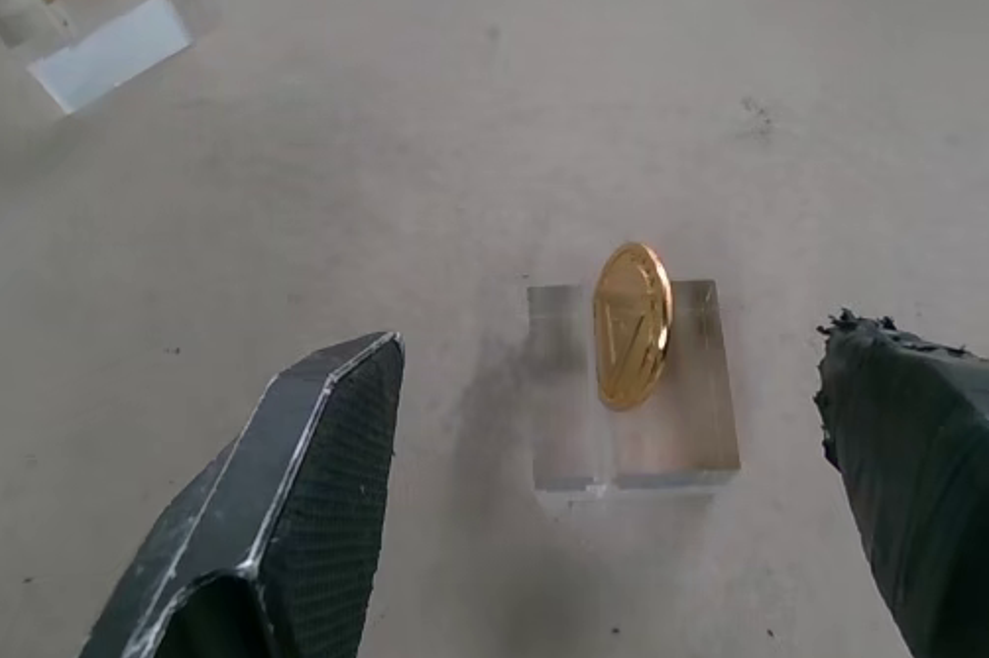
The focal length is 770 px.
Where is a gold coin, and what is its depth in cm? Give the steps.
Pixel: (632, 291)
Opposite edges: (633, 244), (633, 405)
Size in pixels = 405 - 244 = 161 px
Actual size ~ 2.7 cm
Distance from the camera = focal length * actual size / size in pixels = 770 * 2.7 / 161 = 12.9 cm
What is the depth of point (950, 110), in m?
0.161
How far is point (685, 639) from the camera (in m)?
0.112
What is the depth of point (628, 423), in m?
0.129
